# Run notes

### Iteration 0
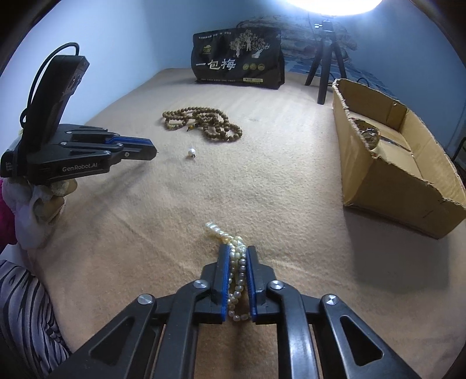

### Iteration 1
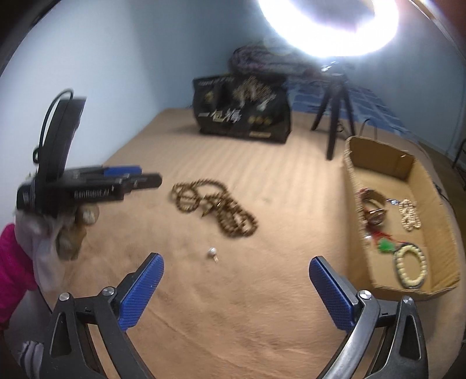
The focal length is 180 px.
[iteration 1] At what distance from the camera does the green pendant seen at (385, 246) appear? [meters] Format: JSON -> {"answer_m": 0.168}
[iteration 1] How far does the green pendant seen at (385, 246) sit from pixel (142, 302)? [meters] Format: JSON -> {"answer_m": 0.265}
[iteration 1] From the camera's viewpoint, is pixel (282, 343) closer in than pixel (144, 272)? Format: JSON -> {"answer": false}
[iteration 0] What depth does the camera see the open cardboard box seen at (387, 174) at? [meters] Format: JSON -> {"answer_m": 0.093}
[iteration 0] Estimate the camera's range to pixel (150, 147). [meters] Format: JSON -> {"answer_m": 0.181}
